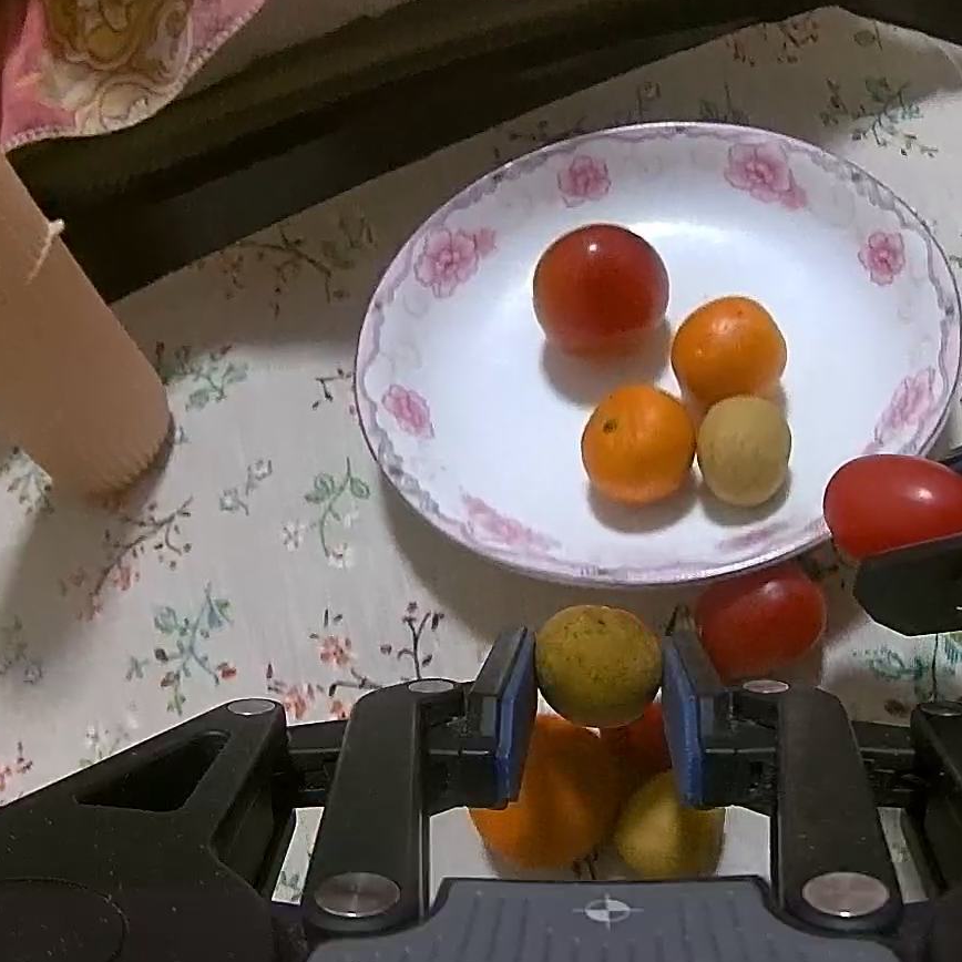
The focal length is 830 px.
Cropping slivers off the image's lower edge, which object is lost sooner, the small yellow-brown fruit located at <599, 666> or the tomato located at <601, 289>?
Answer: The small yellow-brown fruit.
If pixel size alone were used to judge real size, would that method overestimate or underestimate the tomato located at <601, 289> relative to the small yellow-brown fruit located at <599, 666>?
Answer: Underestimate.
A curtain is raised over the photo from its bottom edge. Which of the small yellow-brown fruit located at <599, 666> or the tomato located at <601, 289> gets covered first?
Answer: The small yellow-brown fruit.
